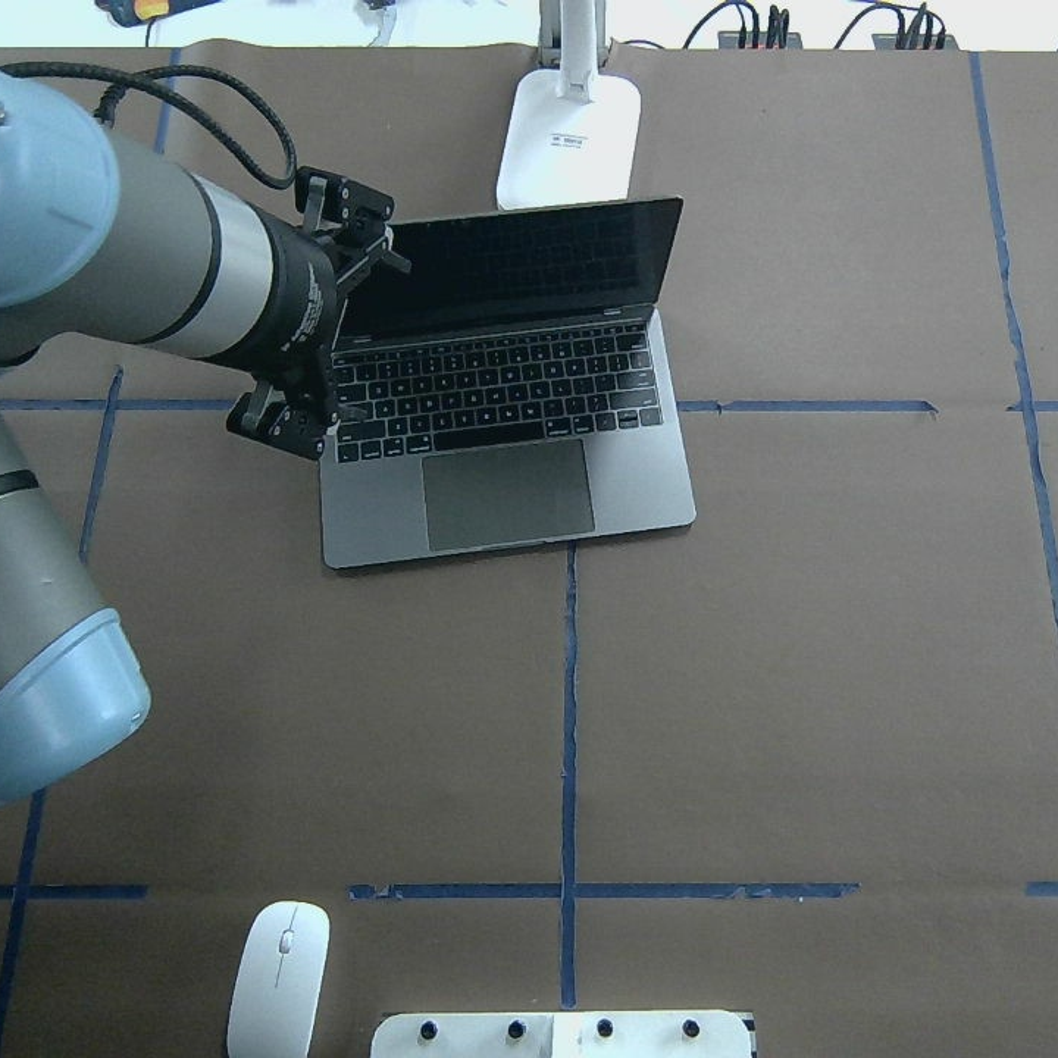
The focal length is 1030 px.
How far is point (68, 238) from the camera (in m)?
0.38
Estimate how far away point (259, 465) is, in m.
0.88
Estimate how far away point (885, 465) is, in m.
0.89
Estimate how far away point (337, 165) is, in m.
0.98
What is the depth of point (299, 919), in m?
0.73
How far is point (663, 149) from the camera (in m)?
1.00
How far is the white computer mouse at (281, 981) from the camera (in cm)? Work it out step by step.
Edge pixels: (239, 974), (323, 988)
Physical span: about 5.8 cm
Apparent span = sqrt((323 - 239)^2 + (988 - 974)^2) = 85 px
Depth = focal length * physical span / apparent span = 1030 * 5.8 / 85 = 70.3 cm
